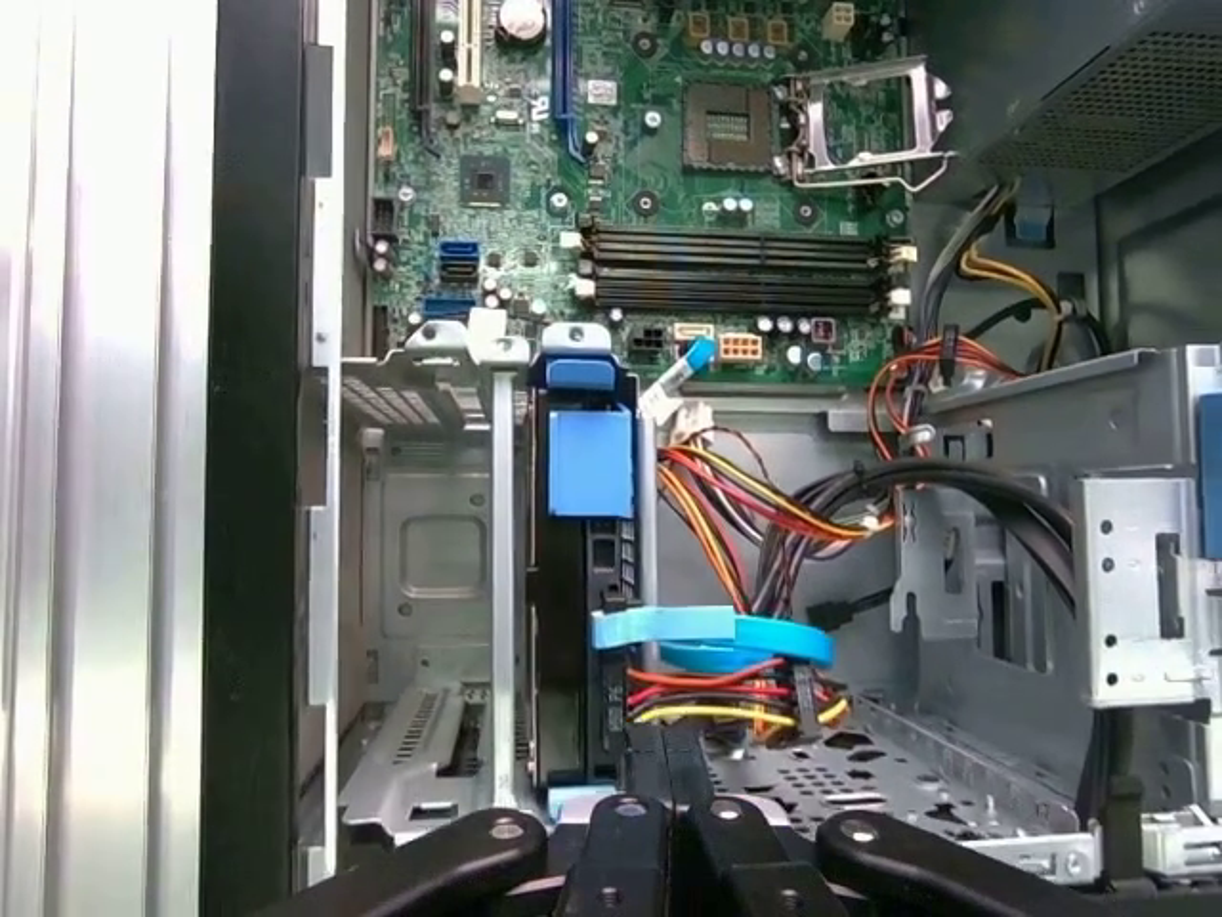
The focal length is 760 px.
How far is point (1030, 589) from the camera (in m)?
0.340
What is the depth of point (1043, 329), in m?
0.375
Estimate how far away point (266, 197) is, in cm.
16.9
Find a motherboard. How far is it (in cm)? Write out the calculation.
Pixel: (583, 157)
Opposite edges: (373, 193), (907, 193)
Size in pixels = 907 − 373 = 534 px
Real size ≈ 24.6 cm
Distance from the camera = focal length × real size / size in pixels = 760 × 24.6 / 534 = 35.0 cm
